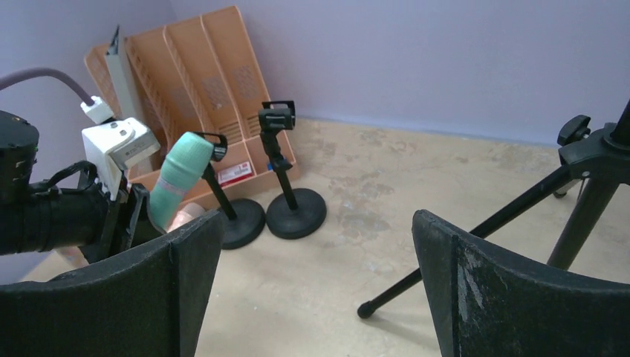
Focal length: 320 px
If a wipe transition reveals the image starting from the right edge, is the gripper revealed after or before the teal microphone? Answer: Before
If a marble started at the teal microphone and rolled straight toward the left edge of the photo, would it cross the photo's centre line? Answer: No
